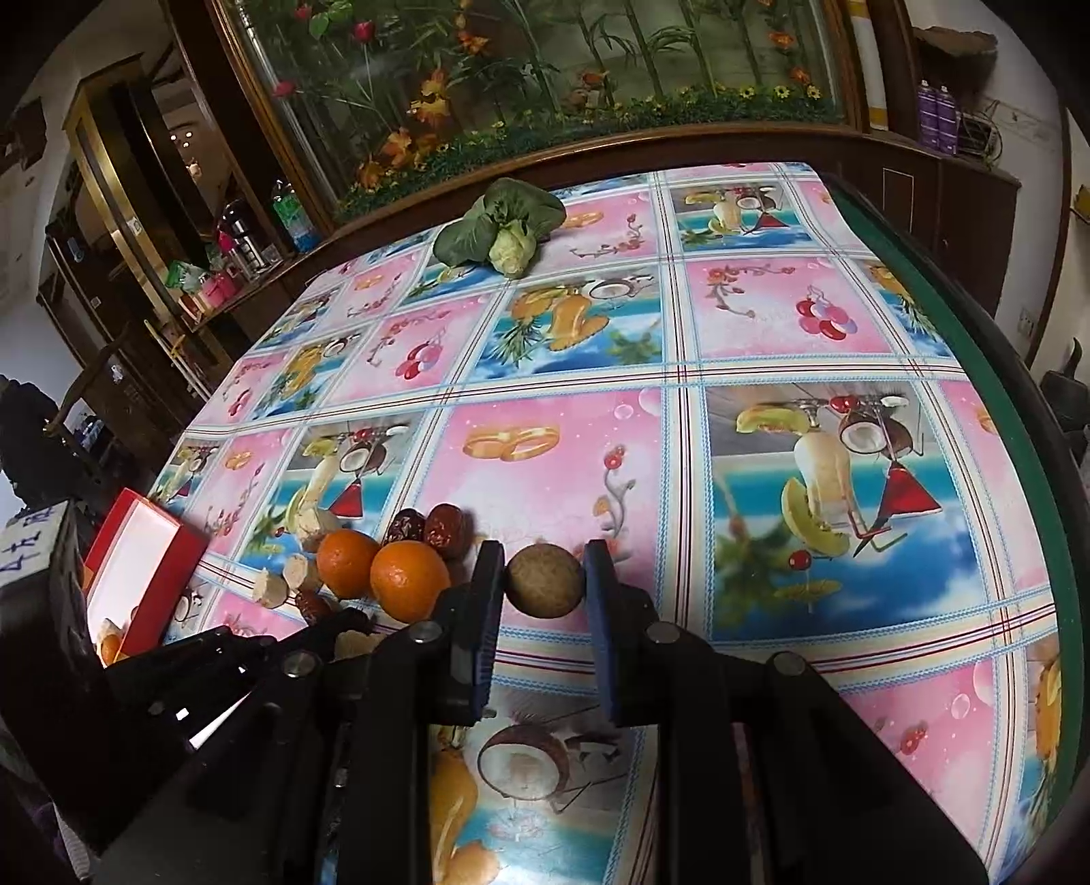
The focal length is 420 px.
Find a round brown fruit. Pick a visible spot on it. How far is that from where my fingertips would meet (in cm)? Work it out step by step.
Where the fingertips would meet: pixel (543, 564), depth ≈ 12.9 cm
Round brown fruit: pixel (545, 583), depth ≈ 10.4 cm
Forward = object depth - fingertip depth = 10.4 - 12.9 = -2.5 cm
Right of the fingertips ≈ 0.0 cm
Down from the fingertips ≈ -0.2 cm
Straight-line distance = √(forward² + right² + down²) = √((-2.5)² + 0.0² + (-0.2)²) = 2.5 cm
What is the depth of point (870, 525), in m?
0.13
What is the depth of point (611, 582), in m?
0.10
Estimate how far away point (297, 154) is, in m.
1.00
